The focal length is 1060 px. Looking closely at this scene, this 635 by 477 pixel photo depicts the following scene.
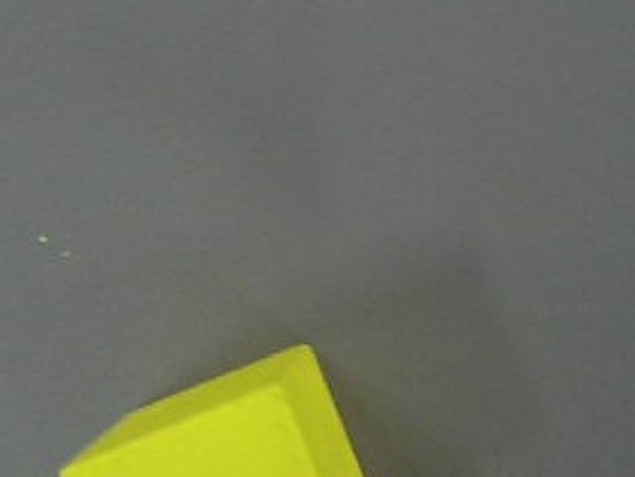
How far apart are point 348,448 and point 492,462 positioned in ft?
0.118

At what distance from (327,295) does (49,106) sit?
3.36 inches

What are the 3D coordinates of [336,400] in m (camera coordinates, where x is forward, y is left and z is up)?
(0.270, -0.005, -0.040)

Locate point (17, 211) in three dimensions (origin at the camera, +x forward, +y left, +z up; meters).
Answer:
(0.275, 0.076, 0.007)

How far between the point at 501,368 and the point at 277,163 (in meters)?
0.075

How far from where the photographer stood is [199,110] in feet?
0.879

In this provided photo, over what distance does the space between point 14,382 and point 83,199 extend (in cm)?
4.9

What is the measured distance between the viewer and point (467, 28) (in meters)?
0.259

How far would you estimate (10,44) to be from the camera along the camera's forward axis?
0.892 ft

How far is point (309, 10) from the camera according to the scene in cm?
26.3

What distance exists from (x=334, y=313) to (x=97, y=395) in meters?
0.063

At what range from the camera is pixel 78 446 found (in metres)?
0.278

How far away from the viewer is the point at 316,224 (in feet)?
0.875

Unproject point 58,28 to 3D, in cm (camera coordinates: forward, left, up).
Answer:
(27.0, 6.6, 5.3)

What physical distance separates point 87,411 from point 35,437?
0.015m

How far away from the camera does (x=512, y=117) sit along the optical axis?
10.20 inches

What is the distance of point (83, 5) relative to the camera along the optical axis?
0.883ft

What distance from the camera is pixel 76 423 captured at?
10.92 inches
